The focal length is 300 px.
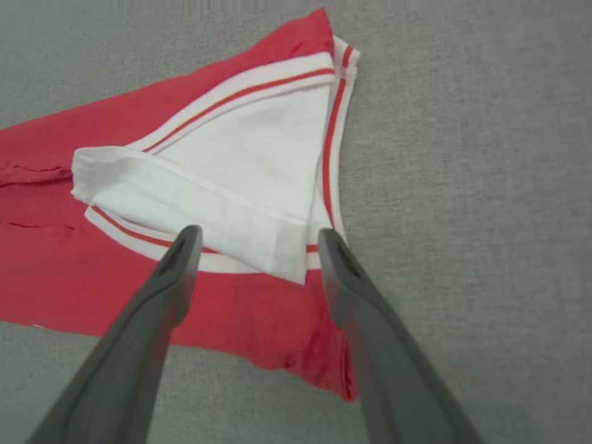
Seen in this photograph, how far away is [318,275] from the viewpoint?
5.42 inches

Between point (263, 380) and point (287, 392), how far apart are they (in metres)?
0.013

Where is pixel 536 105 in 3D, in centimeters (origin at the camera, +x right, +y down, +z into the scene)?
(10.6, -5.2, 14.1)

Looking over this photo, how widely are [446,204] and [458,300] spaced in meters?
0.042

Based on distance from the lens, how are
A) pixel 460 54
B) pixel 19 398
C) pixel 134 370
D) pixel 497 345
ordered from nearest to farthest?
pixel 134 370 < pixel 497 345 < pixel 460 54 < pixel 19 398

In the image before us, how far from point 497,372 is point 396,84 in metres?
0.137

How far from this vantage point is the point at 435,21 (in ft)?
0.523

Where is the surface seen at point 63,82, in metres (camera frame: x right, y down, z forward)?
(-0.196, -0.118, 0.227)

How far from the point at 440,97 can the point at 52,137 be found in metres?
0.258

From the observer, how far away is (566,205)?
132 mm

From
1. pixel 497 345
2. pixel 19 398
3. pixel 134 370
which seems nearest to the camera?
pixel 134 370

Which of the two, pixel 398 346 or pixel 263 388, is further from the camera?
pixel 263 388

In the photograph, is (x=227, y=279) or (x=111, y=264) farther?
(x=111, y=264)

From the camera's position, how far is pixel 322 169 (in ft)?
0.484

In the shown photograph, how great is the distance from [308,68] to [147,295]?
12.0 cm

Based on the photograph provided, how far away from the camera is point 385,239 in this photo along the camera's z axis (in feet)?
0.478

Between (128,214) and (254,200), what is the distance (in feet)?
0.238

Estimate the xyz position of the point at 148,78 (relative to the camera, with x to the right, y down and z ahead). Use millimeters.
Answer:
(-103, -101, 199)

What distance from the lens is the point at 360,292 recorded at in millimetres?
81

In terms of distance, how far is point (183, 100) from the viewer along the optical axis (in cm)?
17.0

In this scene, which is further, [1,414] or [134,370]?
[1,414]

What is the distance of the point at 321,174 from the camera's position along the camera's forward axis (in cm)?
14.7

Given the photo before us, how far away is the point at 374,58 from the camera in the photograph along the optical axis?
16.3 centimetres
